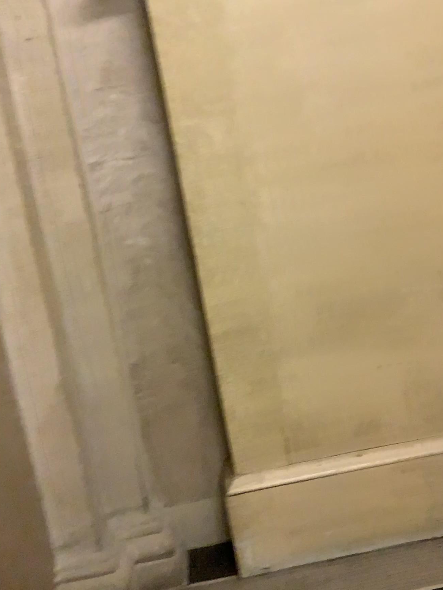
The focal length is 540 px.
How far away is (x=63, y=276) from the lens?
6.97 feet

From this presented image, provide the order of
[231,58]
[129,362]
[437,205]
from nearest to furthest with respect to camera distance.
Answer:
[231,58] < [437,205] < [129,362]

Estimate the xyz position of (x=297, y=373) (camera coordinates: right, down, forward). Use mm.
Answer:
(304, 312, 2172)

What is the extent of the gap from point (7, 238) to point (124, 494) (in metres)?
1.18

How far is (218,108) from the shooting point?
6.63 feet

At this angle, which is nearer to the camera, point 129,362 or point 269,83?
point 269,83

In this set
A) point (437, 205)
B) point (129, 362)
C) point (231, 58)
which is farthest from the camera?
point (129, 362)

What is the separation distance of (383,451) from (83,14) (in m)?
2.15

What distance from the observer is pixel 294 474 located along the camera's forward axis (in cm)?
217

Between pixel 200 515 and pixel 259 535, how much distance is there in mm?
372

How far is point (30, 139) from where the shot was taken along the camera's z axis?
2.05m

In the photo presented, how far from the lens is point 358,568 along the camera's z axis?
6.94ft

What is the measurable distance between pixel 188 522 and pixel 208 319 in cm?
100

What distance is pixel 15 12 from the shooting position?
203 centimetres

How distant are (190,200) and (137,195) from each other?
331mm

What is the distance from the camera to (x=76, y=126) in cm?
222

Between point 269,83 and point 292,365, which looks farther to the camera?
point 292,365

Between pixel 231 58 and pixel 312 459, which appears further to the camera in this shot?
pixel 312 459

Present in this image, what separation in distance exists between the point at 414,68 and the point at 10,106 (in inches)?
60.8

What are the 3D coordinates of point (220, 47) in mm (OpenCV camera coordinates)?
(-1, -920, 1997)

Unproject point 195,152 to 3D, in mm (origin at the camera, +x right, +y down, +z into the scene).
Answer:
(-97, -539, 2029)

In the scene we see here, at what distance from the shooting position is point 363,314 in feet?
7.10

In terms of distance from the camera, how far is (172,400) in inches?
94.0
